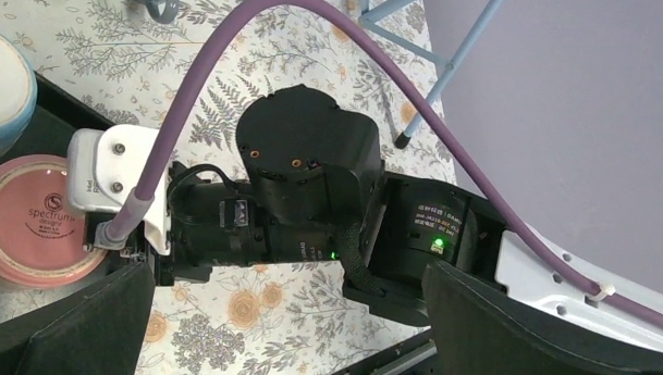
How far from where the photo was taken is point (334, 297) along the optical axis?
1.985 ft

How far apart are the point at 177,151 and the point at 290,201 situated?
287 mm

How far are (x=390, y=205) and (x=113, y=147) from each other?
0.158m

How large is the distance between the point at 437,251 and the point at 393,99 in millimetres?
537

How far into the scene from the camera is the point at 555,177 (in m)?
0.817

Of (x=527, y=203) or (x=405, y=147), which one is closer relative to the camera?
(x=405, y=147)

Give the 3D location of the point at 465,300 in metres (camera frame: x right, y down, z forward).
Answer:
(0.032, 0.028, 0.116)

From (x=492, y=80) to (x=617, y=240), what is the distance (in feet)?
1.111

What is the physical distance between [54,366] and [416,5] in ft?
2.924

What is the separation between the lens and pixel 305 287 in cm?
57.2

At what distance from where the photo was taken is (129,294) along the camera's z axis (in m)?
0.122

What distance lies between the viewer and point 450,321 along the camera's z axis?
12.6cm

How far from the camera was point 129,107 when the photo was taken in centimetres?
45.5

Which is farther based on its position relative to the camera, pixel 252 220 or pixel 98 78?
pixel 98 78

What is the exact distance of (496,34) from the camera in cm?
86.1

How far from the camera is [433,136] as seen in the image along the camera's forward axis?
0.834 metres

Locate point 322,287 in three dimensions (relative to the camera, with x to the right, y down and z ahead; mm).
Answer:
(-12, 128, 593)

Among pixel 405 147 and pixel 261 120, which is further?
pixel 405 147

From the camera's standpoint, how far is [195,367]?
0.453 meters

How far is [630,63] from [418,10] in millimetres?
348

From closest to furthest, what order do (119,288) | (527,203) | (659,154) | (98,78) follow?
(119,288) < (98,78) < (659,154) < (527,203)

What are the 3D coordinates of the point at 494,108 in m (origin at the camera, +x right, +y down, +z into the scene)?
(0.294, -0.143, 0.877)

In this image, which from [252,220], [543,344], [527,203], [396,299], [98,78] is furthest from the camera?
[527,203]
